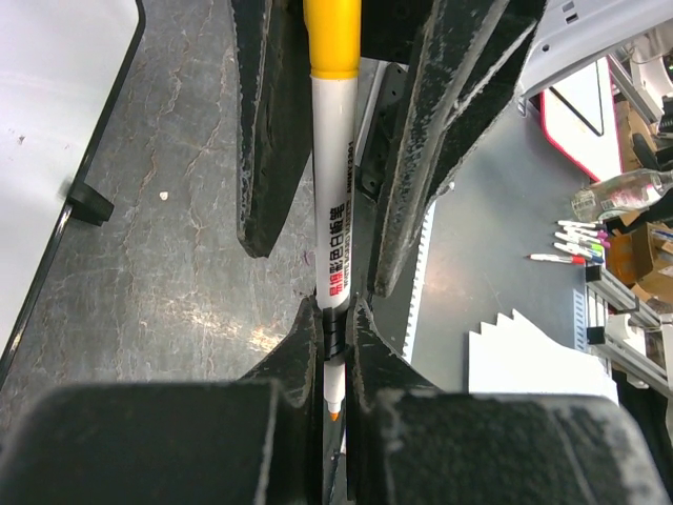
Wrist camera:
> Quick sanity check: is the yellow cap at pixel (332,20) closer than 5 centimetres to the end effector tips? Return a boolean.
False
